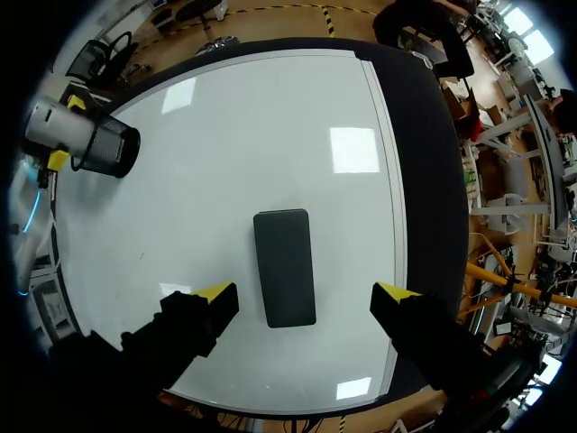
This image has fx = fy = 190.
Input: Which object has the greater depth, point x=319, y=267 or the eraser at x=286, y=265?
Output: point x=319, y=267
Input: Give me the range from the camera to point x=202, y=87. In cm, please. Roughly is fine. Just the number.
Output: 19
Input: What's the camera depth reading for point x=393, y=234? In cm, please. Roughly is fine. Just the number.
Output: 20
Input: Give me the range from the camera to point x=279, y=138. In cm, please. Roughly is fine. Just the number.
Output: 20
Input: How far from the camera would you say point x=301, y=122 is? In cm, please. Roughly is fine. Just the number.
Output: 20
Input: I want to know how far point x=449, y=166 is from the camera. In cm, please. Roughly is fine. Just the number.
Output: 20
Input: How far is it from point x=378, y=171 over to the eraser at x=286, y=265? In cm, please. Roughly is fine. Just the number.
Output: 14
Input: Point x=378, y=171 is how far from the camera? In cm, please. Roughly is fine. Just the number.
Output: 20
